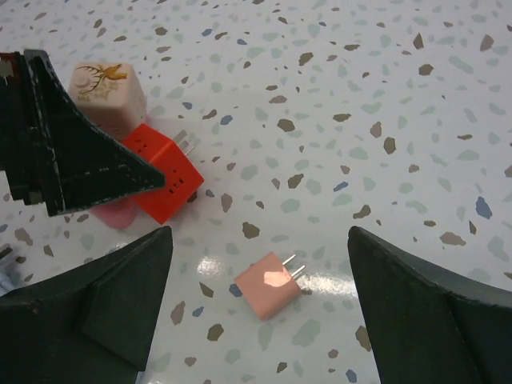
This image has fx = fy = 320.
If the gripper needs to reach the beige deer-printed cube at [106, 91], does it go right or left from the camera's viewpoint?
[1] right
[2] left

2

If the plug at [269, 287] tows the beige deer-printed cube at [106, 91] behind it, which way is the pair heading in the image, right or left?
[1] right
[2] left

1

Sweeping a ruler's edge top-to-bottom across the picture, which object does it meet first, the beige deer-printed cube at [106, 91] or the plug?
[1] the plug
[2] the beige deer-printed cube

2

